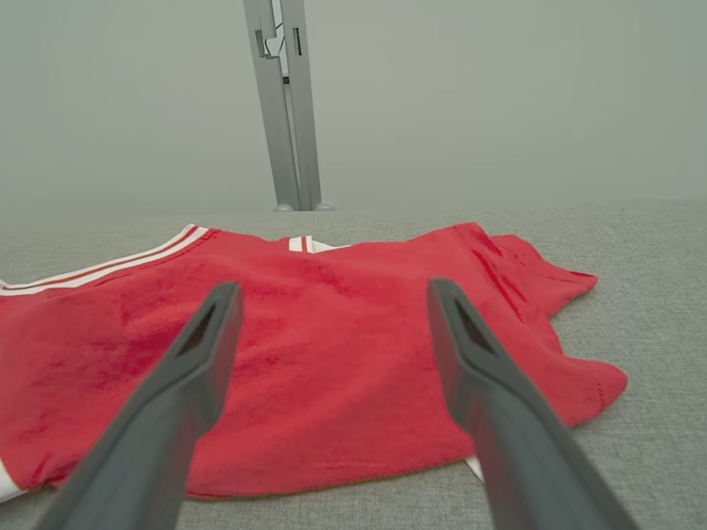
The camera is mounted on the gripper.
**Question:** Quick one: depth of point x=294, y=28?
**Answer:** 61.7 cm

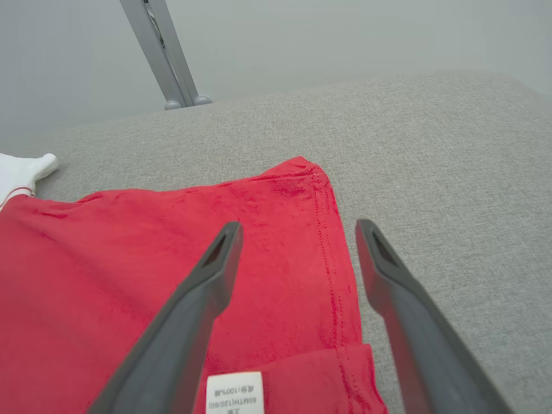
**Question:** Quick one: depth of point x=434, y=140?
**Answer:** 26.1 cm

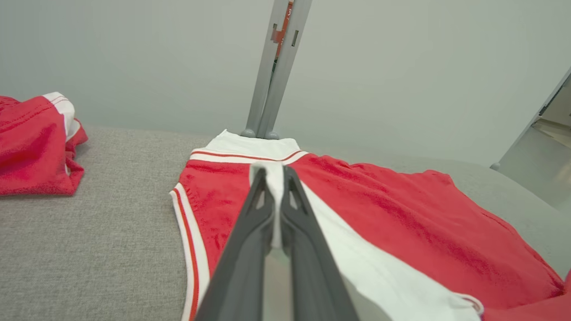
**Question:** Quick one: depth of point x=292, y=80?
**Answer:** 66.6 cm

